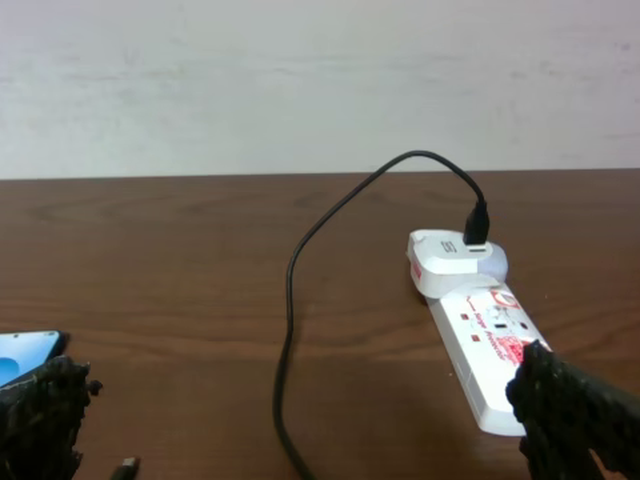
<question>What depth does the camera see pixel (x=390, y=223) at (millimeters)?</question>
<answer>roughly 492mm</answer>
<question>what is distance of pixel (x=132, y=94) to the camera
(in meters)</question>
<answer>roughly 0.541m</answer>
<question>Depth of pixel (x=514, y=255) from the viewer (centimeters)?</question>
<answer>roughly 43.6cm</answer>
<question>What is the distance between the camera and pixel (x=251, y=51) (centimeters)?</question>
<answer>roughly 52.3cm</answer>
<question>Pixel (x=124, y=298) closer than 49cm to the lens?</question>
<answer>yes</answer>
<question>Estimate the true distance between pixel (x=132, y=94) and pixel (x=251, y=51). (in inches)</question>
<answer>roughly 6.5in</answer>
